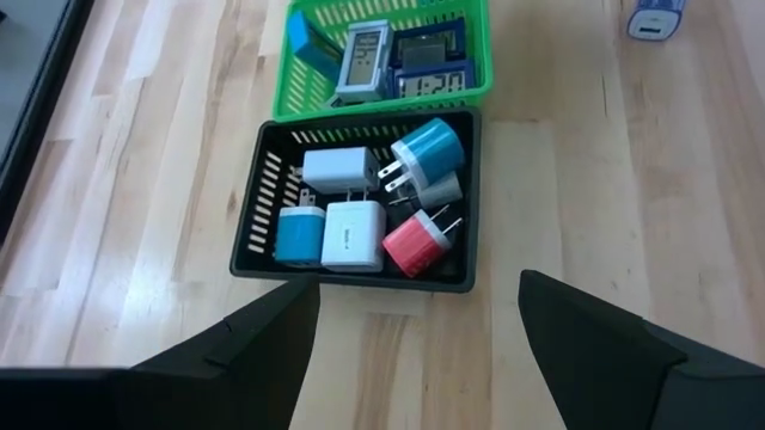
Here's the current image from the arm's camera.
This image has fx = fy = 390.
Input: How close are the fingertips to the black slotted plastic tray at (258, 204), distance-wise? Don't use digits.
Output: Seven inches.
